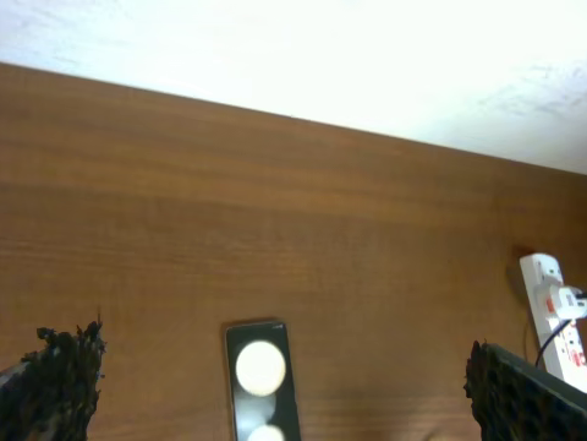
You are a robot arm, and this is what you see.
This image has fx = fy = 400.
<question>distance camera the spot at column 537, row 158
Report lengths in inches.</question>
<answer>Approximately 29 inches.</answer>
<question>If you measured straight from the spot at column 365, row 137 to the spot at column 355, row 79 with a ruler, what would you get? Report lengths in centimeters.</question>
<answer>Approximately 12 centimeters.</answer>
